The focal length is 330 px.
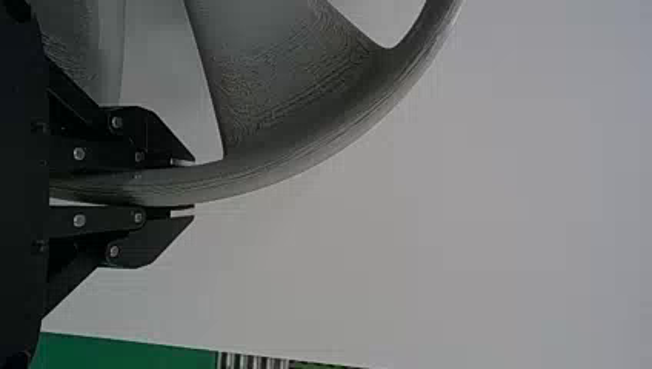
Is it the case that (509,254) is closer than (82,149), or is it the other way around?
(82,149)

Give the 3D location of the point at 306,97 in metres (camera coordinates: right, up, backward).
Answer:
(-0.009, 0.039, -0.144)

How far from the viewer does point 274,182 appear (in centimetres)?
12.7

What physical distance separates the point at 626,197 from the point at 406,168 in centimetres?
18.5

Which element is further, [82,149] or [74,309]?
[74,309]

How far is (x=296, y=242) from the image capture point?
0.886ft

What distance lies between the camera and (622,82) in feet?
0.865

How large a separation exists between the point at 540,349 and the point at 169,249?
322 mm

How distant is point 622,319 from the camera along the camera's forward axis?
0.279 m

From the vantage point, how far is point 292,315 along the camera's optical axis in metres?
0.275

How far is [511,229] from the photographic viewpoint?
272mm

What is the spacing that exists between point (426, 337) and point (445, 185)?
0.129 m

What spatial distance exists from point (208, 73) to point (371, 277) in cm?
19.9

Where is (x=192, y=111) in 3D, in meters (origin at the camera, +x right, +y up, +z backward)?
(-0.106, 0.060, -0.259)

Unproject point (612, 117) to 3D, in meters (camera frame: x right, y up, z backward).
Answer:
(0.231, 0.057, -0.266)

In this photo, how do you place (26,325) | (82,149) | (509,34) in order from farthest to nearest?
(509,34), (82,149), (26,325)

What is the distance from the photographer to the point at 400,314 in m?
0.276

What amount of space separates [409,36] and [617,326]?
313 millimetres

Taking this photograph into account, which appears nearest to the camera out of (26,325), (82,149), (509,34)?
(26,325)

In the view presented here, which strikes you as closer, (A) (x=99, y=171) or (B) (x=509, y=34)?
(A) (x=99, y=171)

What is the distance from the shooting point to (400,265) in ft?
0.896

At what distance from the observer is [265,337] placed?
0.276 meters

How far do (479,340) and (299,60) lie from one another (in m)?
0.268
